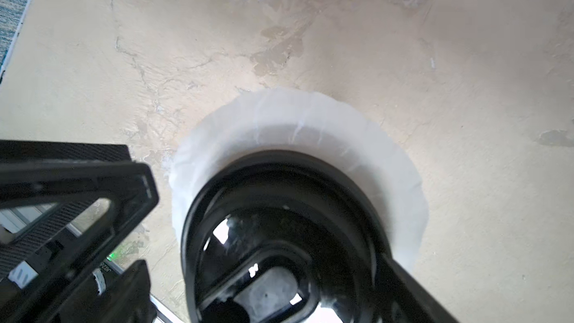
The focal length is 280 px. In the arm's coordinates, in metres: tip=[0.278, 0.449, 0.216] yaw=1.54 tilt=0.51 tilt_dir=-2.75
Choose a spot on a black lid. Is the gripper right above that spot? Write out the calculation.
Black lid: at (283, 203)
Where the gripper would land: (269, 273)
Gap right in the image ≈ 0.004 m
Gap up in the image ≈ 0.023 m
Image right, in the arm's axes = (cos(yaw), sin(yaw)) = (cos(1.54), sin(1.54)) = (0.031, 1.000)
Image up, in the arm's axes = (-sin(yaw), cos(yaw)) = (-1.000, 0.031)
Move = gap right × image right + gap up × image up = 0.004 × (0.031, 1.000) + 0.023 × (-1.000, 0.031) = (-0.023, 0.005) m
Goal = tip + move = (0.278, 0.449) + (-0.023, 0.005) = (0.255, 0.454) m
Distance to move = √((-0.023)² + 0.005²) = 0.024 m
Lined up (within 0.02 m)? 0.024 ≥ 0.02, so no
